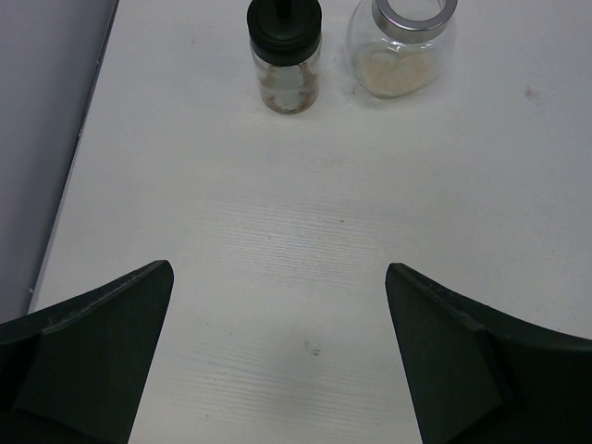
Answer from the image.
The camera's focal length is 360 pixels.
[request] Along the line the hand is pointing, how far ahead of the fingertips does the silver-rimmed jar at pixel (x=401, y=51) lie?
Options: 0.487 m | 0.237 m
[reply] 0.237 m
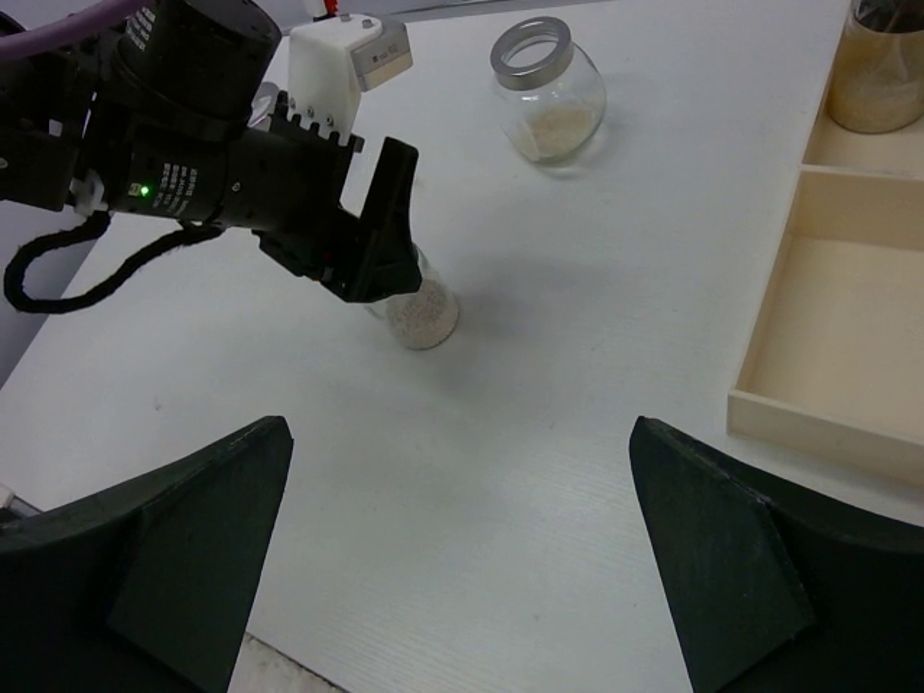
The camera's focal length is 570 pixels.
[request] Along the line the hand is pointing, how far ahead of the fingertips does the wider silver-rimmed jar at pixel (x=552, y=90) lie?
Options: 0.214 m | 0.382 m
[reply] 0.382 m
